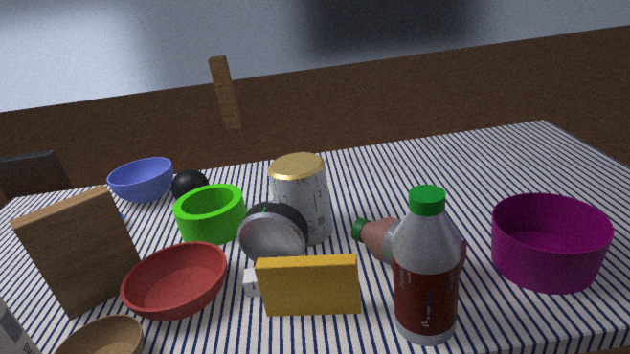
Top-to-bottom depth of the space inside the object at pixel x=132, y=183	5 centimeters
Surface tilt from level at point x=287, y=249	90°
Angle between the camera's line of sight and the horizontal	27°
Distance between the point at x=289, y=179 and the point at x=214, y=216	13 centimeters
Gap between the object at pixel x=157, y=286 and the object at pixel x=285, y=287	5 centimeters
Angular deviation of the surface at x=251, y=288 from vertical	0°
